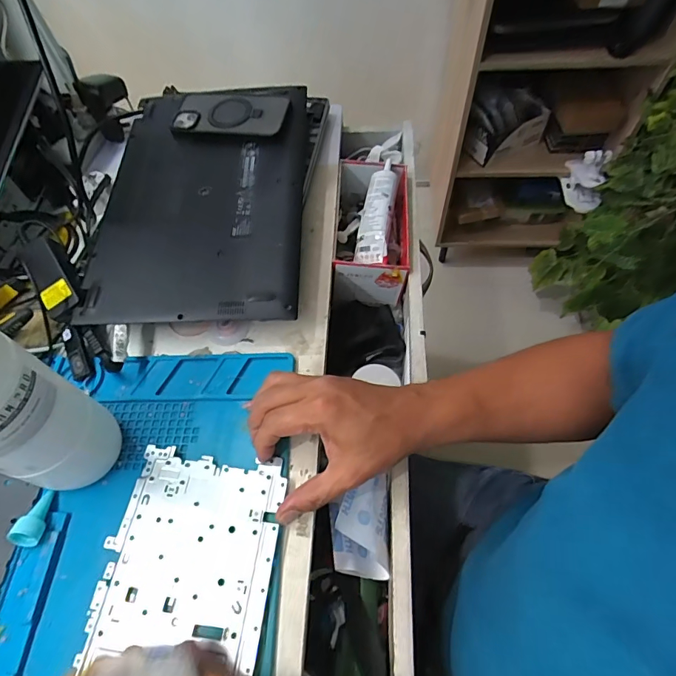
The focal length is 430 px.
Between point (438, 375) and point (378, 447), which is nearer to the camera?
point (378, 447)

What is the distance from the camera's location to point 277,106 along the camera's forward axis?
544 mm

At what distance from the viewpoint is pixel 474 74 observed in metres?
0.883

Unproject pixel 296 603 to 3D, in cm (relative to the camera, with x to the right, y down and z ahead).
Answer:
(-3.2, 20.6, 33.3)

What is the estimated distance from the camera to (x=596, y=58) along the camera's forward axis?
87.4cm

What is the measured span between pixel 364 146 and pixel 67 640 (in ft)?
2.256

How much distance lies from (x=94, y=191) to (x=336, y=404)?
0.458 metres

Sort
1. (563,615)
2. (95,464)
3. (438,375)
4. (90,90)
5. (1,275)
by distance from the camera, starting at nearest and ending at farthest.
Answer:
1. (563,615)
2. (95,464)
3. (1,275)
4. (90,90)
5. (438,375)

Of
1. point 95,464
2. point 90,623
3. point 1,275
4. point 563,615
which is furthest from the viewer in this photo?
point 1,275

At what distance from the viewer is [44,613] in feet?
1.098

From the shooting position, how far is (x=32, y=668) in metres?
0.316

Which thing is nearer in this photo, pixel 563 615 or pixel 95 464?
pixel 563 615

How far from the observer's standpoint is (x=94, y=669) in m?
0.288

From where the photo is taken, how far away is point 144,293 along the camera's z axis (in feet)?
1.479

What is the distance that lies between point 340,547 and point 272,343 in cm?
20.8

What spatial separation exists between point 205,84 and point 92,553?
204.5 cm

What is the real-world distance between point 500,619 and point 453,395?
167 millimetres

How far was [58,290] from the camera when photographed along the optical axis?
0.453m

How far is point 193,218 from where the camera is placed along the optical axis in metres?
0.498

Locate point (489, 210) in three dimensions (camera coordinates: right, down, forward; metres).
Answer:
(0.429, -0.362, 1.216)

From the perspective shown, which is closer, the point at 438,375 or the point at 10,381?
the point at 10,381

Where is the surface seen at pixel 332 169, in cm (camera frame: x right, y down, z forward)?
(-0.7, -22.7, 57.6)

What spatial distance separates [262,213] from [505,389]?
31.9cm
